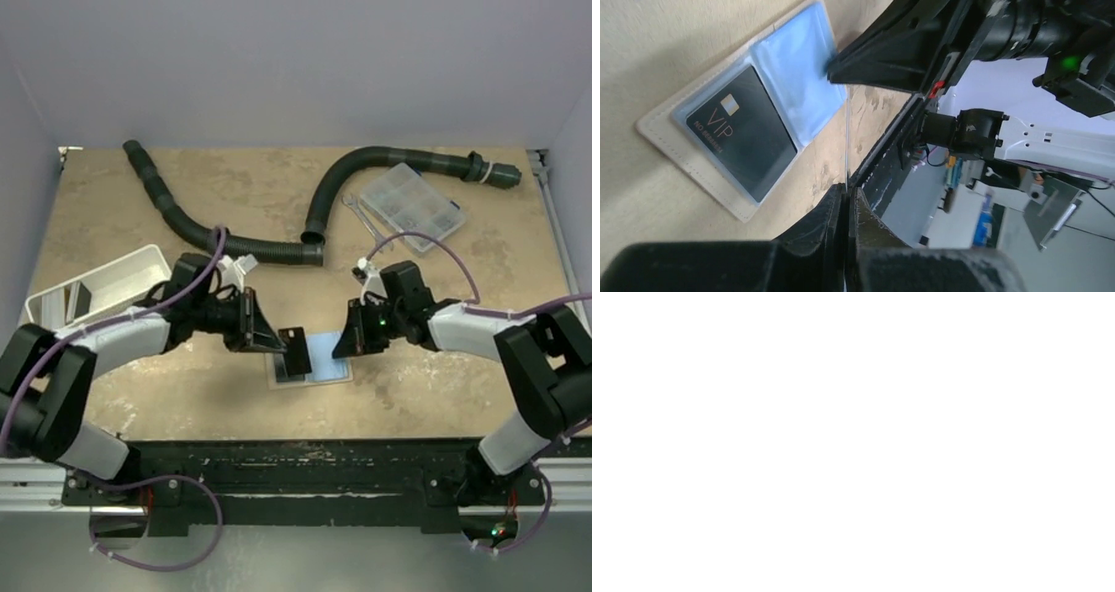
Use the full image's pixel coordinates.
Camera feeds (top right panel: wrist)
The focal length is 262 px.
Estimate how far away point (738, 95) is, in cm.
16.5
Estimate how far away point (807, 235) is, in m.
0.08
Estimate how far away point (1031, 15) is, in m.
0.19
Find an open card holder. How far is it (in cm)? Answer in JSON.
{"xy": [657, 124], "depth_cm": 13.3}
